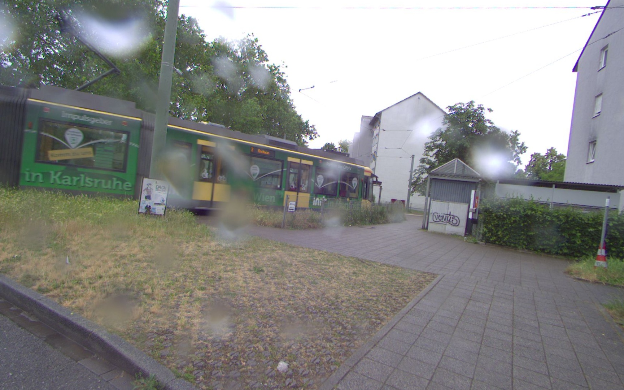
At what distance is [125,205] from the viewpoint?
975 cm

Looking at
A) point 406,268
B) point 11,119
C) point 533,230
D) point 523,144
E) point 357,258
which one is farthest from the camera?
point 523,144

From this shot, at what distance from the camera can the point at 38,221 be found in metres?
6.71

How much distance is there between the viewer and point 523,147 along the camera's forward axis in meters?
65.7

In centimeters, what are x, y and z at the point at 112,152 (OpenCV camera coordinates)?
(-625, -126, 1112)

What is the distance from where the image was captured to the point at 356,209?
54.9 feet

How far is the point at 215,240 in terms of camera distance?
8.15 m

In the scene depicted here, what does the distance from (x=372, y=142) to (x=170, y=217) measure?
56738mm

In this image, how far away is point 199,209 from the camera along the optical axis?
12955mm

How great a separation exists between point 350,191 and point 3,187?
15.2 m

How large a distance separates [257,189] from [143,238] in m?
7.53

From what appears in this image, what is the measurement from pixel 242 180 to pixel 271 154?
1.86 m

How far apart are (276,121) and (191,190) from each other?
39186mm

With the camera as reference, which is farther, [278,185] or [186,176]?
[278,185]

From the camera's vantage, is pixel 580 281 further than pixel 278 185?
No

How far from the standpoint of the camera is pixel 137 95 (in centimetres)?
2082

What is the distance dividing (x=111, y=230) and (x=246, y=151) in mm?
7213

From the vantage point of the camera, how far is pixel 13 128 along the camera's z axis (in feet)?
32.9

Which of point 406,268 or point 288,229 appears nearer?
point 406,268

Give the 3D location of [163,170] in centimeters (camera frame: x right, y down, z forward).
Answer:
(-390, -60, 933)

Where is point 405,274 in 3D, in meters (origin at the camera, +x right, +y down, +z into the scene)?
(1.80, 1.48, 6.90)

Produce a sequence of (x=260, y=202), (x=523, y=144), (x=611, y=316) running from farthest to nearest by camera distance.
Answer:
(x=523, y=144) → (x=260, y=202) → (x=611, y=316)

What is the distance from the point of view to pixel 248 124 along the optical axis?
1286 inches
